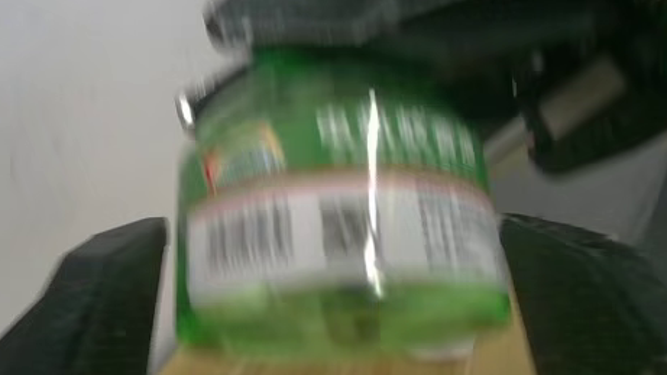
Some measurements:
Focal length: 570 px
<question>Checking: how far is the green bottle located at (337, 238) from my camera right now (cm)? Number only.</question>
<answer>7.9</answer>
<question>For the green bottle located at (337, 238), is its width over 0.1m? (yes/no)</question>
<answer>No</answer>
